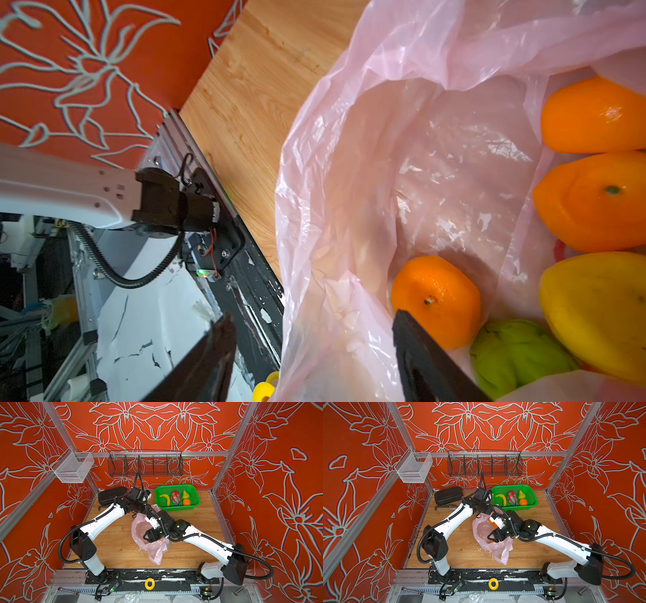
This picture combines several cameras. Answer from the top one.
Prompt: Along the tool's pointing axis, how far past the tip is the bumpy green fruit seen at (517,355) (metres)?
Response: 0.042

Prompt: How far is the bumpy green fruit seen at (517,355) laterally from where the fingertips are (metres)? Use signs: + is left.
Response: -0.152

